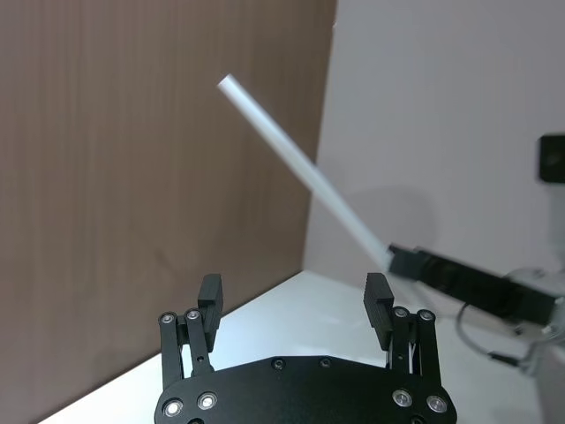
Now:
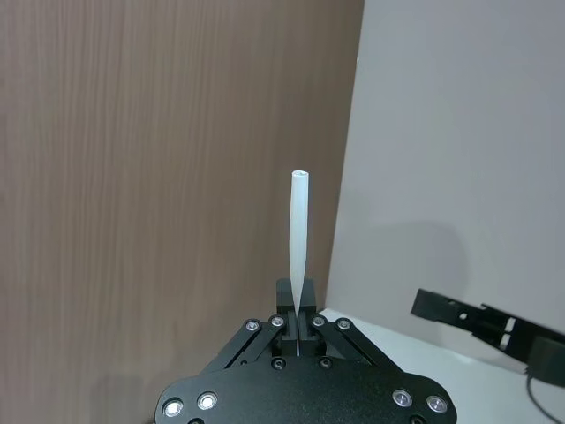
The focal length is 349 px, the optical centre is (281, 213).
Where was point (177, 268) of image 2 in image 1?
[150, 225]
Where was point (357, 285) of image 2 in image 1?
[332, 249]
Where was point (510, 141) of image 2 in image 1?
[477, 109]
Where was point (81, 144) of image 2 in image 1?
[47, 101]
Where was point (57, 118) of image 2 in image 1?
[20, 75]
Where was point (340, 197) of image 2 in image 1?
[316, 163]
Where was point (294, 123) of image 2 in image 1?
[267, 88]
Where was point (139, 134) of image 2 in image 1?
[105, 94]
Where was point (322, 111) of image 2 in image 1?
[297, 77]
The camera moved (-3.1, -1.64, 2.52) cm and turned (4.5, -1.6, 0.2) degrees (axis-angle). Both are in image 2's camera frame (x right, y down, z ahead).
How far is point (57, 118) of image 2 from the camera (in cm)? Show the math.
In image 1: (20, 75)
Lens distortion: small
With the camera's turn undone = (20, 75) rotated by (-4.5, 1.6, -0.2) degrees = (41, 109)
Parallax in x = 41 - 57 = -16 px
Pixels from centre = 41 - 281 = -240 px
Depth = (focal length * move right - pixels from centre * move ahead) / parallax = (349 * (-3.1) - (-240) * 2.52) / (-16) = (-1081.9 - (-604.8)) / (-16) = -477.1 / (-16) = 29.8 cm
